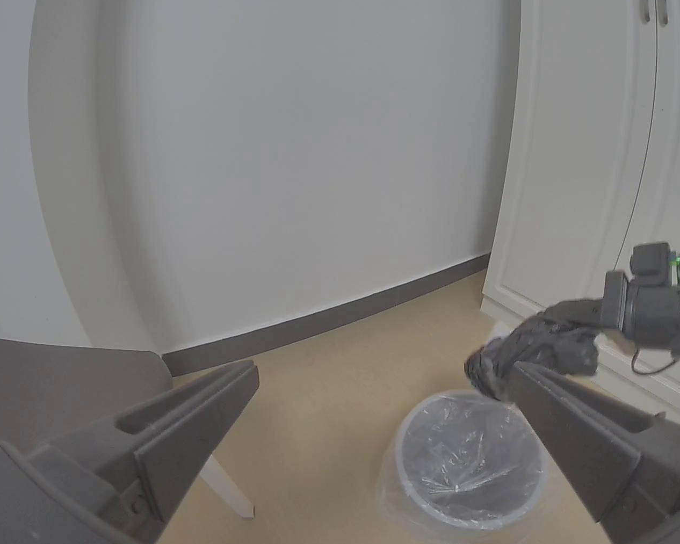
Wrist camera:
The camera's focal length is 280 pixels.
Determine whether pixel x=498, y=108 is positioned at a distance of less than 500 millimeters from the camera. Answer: No
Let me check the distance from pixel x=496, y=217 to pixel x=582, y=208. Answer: 599 millimeters
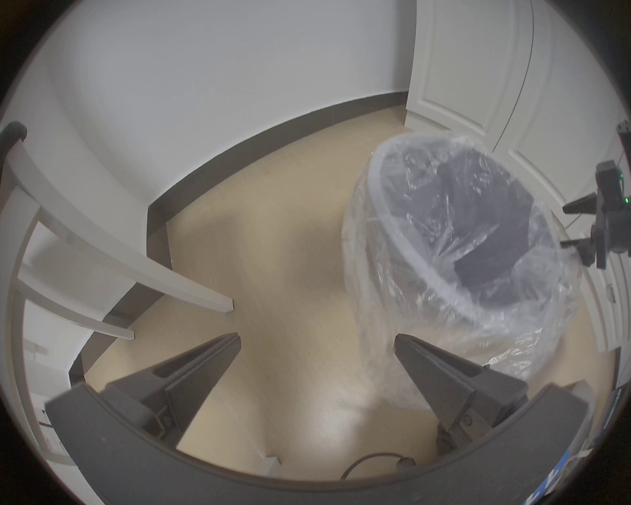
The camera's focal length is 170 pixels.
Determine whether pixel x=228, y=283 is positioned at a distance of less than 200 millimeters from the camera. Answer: No
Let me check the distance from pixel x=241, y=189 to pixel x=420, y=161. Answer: 504 millimeters
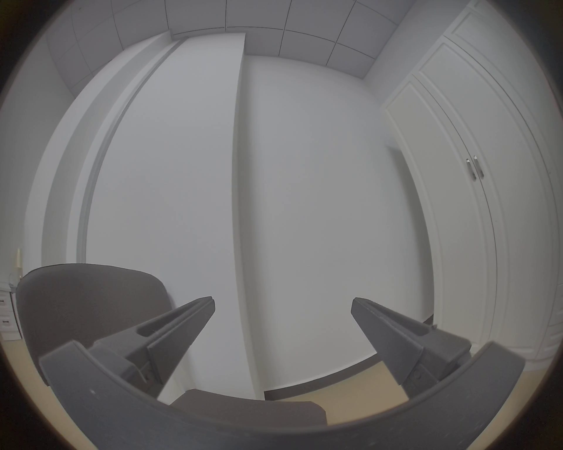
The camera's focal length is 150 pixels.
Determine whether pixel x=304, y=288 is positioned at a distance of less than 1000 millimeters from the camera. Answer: Yes
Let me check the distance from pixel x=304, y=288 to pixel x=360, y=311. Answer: 671 millimeters
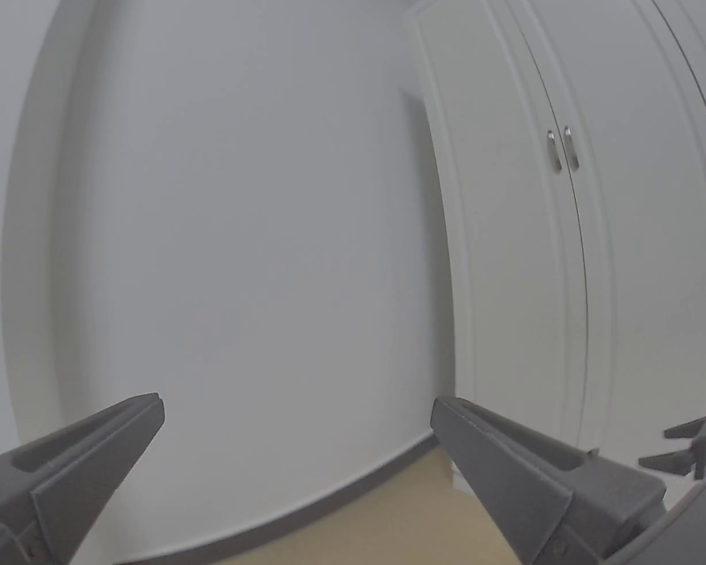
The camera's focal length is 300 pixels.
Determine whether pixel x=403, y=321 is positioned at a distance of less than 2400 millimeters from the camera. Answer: Yes
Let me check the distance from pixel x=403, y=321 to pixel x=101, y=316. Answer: 946 millimeters
